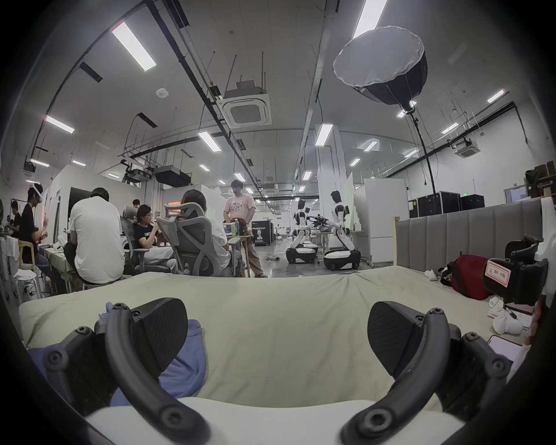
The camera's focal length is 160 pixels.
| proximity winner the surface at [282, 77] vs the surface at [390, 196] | the surface at [390, 196] |
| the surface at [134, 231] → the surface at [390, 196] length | 4.26 m |
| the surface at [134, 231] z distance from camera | 1.45 m |
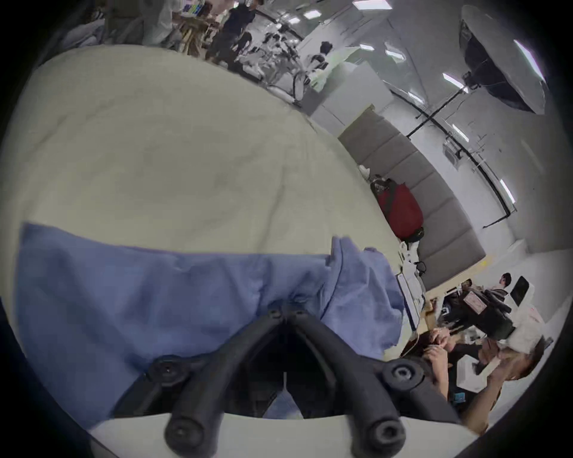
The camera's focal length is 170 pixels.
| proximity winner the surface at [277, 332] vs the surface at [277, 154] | the surface at [277, 332] |
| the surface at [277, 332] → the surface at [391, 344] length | 0.16 m |
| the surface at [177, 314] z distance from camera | 0.09 m |
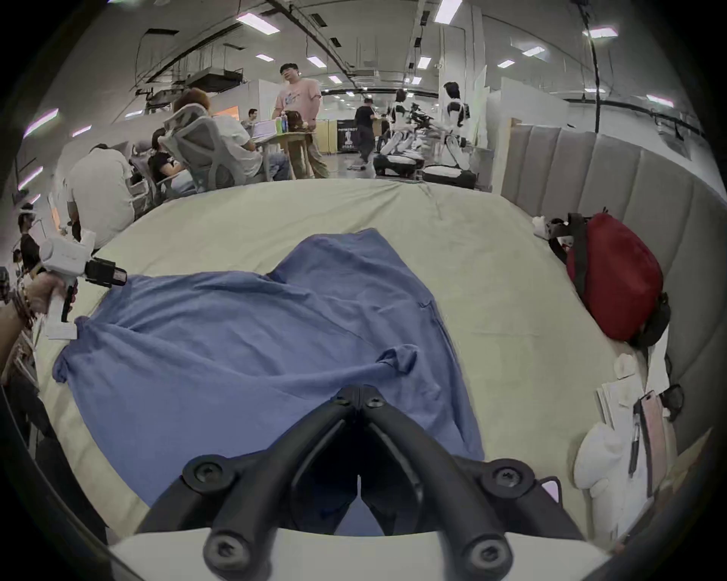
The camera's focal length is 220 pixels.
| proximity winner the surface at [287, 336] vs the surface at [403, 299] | the surface at [287, 336] |
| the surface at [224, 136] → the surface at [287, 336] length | 1.22 m |
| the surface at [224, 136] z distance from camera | 0.78 m |
